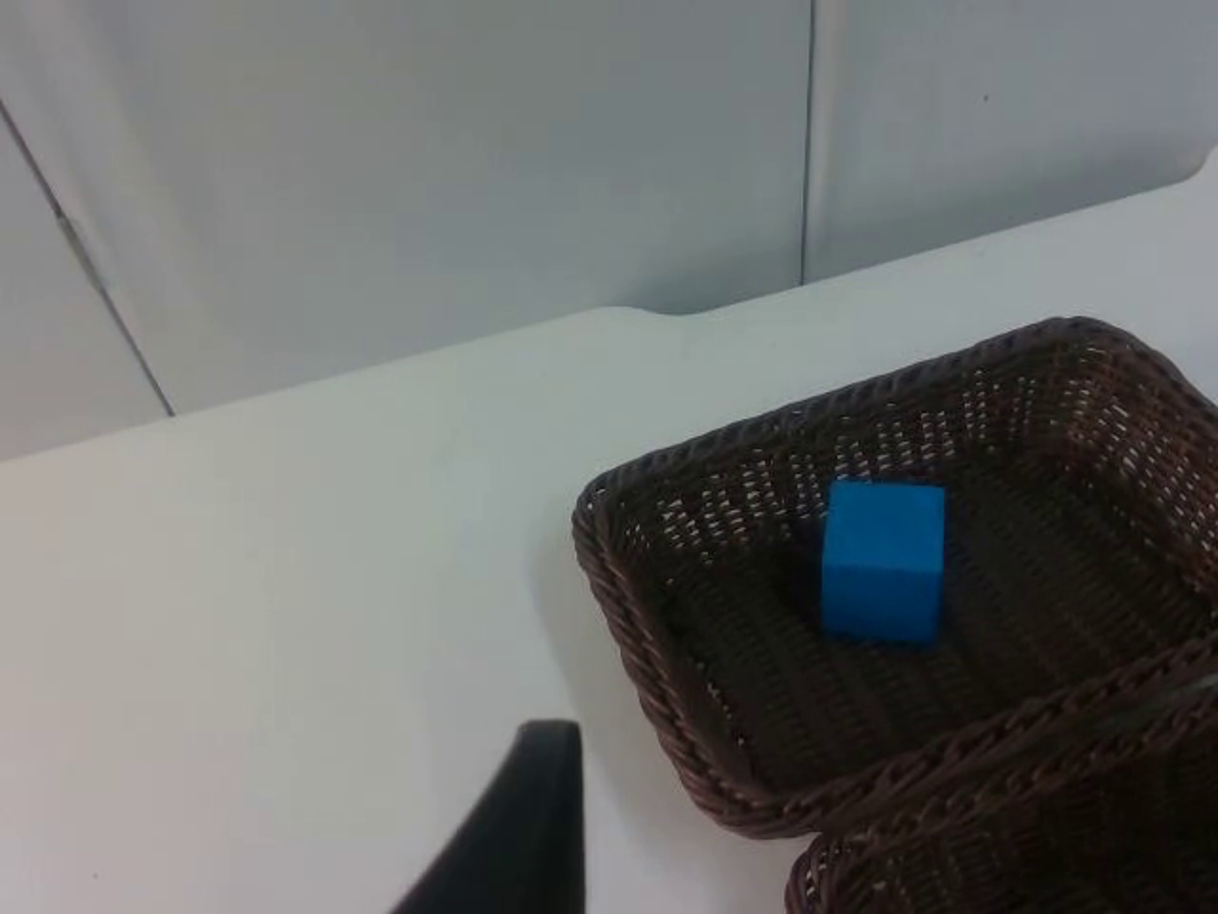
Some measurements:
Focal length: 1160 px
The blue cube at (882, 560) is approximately 4.9 centimetres in width.
